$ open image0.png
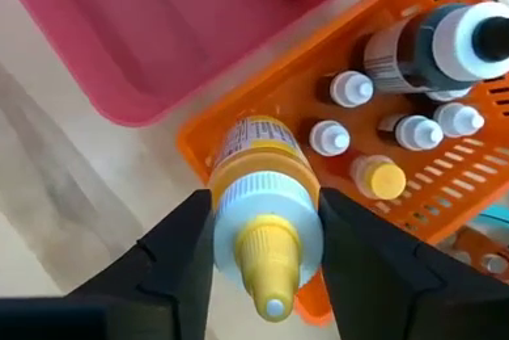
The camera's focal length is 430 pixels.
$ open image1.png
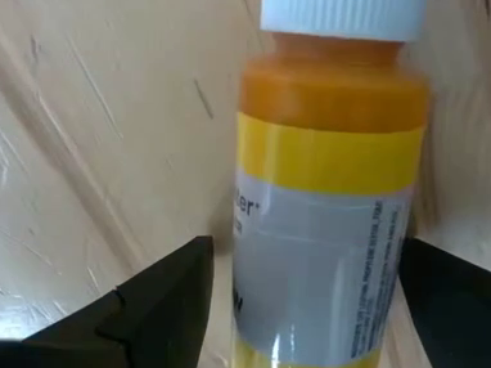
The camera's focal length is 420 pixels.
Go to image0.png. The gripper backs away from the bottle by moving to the left.
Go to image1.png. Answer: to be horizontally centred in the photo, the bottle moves left.
